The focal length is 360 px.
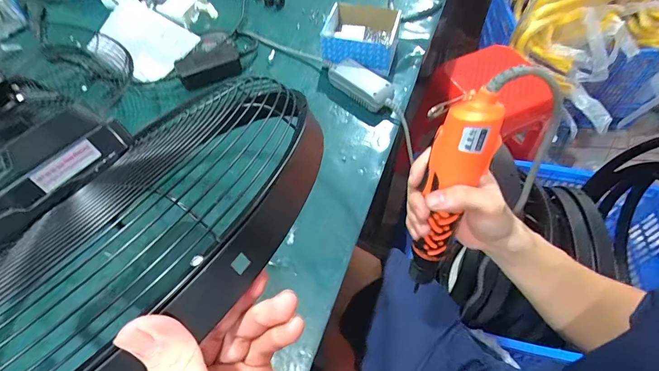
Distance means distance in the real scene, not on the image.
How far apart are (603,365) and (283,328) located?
27.9 cm

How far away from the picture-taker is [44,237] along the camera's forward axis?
0.979 ft

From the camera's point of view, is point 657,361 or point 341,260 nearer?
point 657,361

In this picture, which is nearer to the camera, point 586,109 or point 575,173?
point 575,173

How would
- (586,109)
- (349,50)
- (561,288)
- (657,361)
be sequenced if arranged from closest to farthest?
1. (657,361)
2. (561,288)
3. (349,50)
4. (586,109)

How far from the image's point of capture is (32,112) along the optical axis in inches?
22.36

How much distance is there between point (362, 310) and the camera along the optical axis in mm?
652

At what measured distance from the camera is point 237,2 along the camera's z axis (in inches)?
32.35

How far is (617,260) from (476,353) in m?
0.72

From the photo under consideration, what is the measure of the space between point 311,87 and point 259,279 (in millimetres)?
513

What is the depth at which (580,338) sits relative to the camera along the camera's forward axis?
1.261 ft

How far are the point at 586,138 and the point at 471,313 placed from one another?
1.11 meters

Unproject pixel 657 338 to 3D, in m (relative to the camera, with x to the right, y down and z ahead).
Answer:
(0.250, 0.116, 0.271)

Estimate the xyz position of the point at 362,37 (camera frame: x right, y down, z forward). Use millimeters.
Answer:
(65, -292, 701)

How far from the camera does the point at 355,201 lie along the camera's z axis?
0.52 metres

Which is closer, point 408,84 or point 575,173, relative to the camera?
point 408,84

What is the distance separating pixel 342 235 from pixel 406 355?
0.21 metres

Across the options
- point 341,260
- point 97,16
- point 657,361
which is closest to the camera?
point 657,361

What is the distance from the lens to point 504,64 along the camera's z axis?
1.04 meters

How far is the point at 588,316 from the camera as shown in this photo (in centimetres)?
36.9

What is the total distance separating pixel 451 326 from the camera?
55.1 centimetres

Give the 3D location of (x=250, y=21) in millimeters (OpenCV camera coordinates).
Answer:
(-169, -351, 758)

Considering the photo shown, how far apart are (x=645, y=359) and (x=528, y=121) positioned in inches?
32.26
